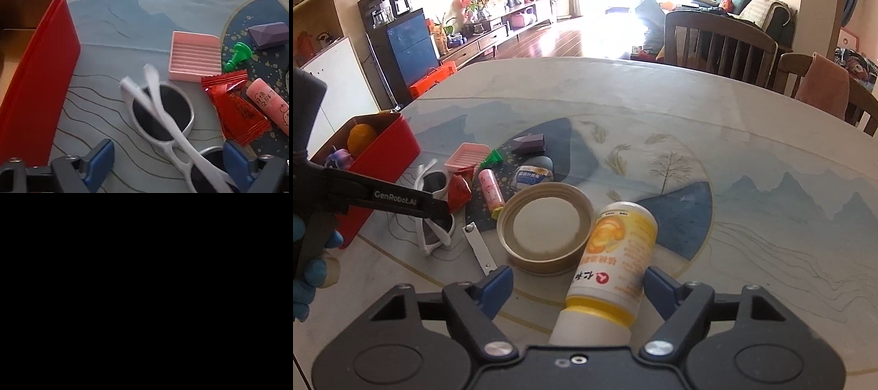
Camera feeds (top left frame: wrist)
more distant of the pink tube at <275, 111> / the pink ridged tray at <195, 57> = pink ridged tray
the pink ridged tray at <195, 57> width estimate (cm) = 4.1
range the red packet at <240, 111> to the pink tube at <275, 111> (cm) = 3.0
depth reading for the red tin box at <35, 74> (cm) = 13.6
